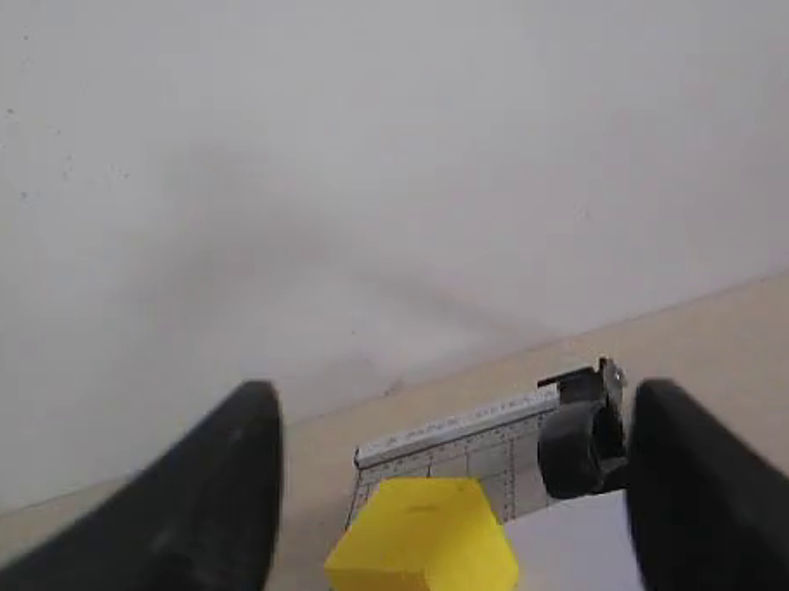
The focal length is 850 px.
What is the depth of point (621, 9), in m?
0.61
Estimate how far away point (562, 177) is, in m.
0.66
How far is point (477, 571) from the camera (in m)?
0.41
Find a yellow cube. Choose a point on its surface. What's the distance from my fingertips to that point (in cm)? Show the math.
Where the fingertips would meet: at (456, 439), depth ≈ 12.0 cm
Yellow cube: at (422, 569), depth ≈ 38.3 cm
Ahead = object depth − fingertip depth = 38.3 − 12.0 = 26.3 cm
Right of the fingertips ≈ -1.7 cm
Down from the fingertips ≈ 12.7 cm
Distance = √(ahead² + right² + down²) = √(26.3² + (-1.7)² + 12.7²) = 29.3 cm
